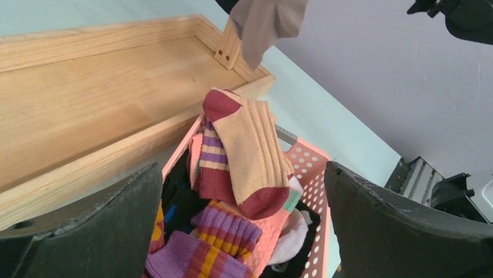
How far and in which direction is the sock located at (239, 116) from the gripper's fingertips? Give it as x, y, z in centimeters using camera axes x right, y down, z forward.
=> (-0.7, -4.2, 24.2)
